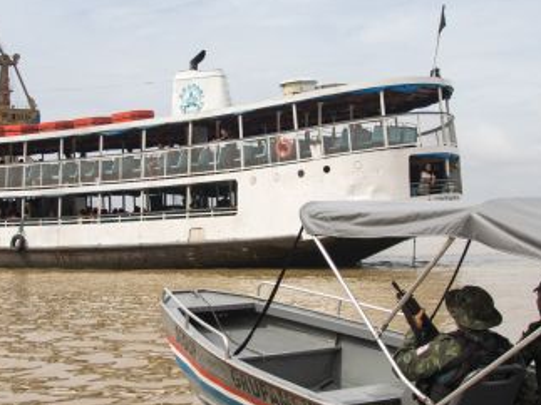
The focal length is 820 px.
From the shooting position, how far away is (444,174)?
2475 centimetres

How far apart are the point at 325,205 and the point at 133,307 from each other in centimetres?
1121

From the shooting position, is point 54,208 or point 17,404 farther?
point 54,208

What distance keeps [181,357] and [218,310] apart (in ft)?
5.16

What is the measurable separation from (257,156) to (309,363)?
55.5 ft

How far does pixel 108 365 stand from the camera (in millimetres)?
11347

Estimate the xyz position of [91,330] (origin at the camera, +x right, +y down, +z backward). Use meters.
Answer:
(-3.16, 2.25, -14.42)

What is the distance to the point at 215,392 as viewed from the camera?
7.88m

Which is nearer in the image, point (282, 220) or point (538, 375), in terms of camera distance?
point (538, 375)

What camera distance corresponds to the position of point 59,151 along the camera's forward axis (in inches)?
1168

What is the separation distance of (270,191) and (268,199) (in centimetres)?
26

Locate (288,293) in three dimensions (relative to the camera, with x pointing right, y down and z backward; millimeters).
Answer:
(412, 2125, -19361)

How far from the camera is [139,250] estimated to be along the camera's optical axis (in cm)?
2648

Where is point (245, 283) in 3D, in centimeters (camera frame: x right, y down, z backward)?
(-68, 213, -2170)

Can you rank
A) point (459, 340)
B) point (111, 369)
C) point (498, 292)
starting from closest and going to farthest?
point (459, 340) → point (111, 369) → point (498, 292)

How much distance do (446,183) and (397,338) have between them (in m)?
16.6

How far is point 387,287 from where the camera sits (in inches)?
807

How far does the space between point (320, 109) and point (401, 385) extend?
1830cm

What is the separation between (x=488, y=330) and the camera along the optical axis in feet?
20.0

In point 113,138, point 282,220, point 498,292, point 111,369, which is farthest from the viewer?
point 113,138

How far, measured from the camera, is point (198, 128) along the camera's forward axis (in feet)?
89.4

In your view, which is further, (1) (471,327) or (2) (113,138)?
(2) (113,138)

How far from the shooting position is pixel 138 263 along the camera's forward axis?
1049 inches
